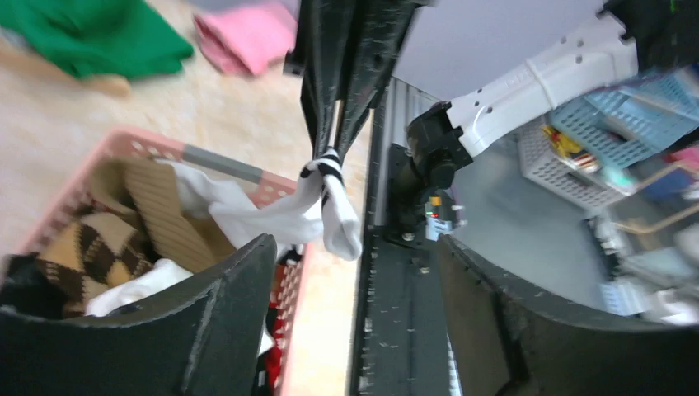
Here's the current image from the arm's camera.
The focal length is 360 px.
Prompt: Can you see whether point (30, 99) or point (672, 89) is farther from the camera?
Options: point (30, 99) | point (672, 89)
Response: point (672, 89)

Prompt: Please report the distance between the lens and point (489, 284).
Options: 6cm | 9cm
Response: 9cm

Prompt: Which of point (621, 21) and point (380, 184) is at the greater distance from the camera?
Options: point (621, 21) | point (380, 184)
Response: point (380, 184)

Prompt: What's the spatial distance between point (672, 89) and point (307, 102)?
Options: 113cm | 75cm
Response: 75cm

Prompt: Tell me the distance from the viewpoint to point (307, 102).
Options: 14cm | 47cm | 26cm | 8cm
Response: 26cm

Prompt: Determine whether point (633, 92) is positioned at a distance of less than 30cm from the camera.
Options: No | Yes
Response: No

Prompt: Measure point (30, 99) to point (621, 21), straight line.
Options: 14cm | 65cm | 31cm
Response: 65cm

